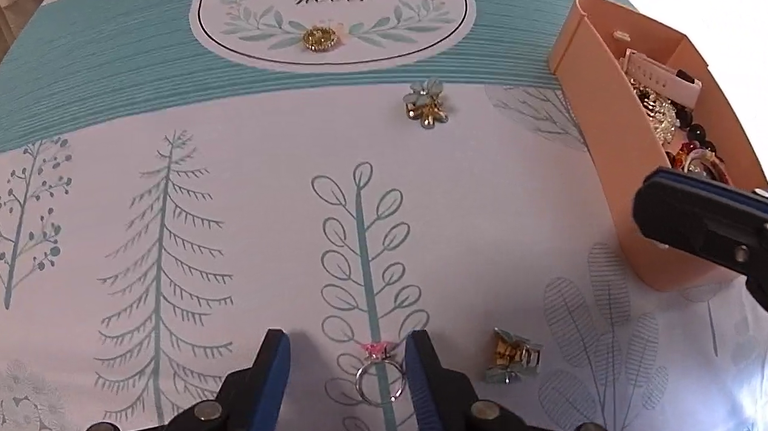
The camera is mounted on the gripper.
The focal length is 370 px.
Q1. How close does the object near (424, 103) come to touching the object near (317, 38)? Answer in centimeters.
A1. 5.2

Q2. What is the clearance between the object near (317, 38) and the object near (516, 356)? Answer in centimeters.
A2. 16.0

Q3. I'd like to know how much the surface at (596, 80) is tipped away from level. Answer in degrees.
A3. 89

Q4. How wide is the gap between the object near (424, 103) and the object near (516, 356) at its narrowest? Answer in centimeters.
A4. 9.4

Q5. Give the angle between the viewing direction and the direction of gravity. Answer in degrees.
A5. 27

